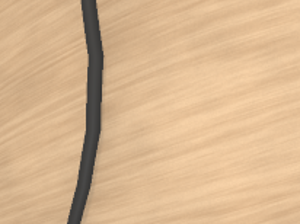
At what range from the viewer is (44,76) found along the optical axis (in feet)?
0.463

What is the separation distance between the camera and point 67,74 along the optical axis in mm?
138

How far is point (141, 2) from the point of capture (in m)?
0.126

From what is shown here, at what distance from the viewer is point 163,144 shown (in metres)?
0.129

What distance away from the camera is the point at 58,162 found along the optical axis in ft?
0.472
